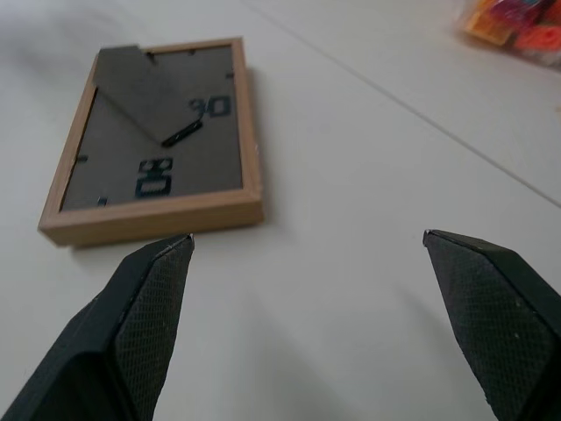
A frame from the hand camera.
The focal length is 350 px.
1. What's the distance from my viewpoint to the spot at pixel column 53, row 244?
Options: 345 mm | 189 mm
189 mm
2. How far does the spot at pixel column 180, row 169 sit from the spot at pixel column 142, row 306?
Options: 214 mm | 134 mm | 84 mm
134 mm
3. is the spot at pixel column 180, row 169 more distant from the lens than the spot at pixel column 142, row 306
Options: No | Yes
Yes
4. does the camera sit more than 60 mm from the spot at pixel column 170, row 289
Options: Yes | No
Yes
5. If I'm looking through this camera, how far away is the spot at pixel column 163, row 88?
Options: 119 mm | 228 mm
228 mm
6. Please report the distance between the lens and the spot at pixel column 491, row 317.
Options: 124 mm | 71 mm | 41 mm | 24 mm
71 mm
7. If I'm looking through this camera, how far away is the spot at pixel column 229, row 196?
Options: 98 mm | 176 mm
176 mm
